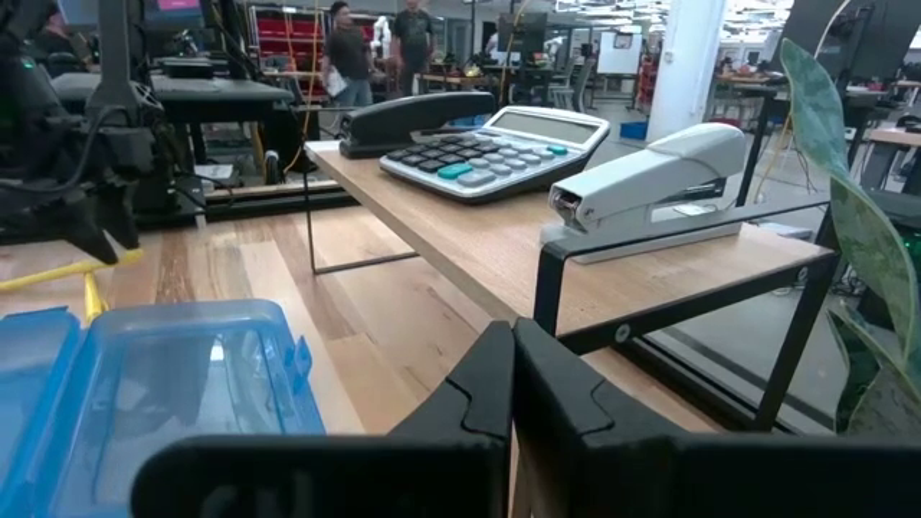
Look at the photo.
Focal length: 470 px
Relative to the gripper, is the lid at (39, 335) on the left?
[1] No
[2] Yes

[2] Yes

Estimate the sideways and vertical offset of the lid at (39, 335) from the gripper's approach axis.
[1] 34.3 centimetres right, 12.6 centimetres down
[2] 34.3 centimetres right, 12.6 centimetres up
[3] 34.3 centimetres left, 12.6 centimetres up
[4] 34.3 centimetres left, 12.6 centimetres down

[4] 34.3 centimetres left, 12.6 centimetres down

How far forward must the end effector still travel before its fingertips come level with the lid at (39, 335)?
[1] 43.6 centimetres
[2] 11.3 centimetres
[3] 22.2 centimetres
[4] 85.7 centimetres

[3] 22.2 centimetres

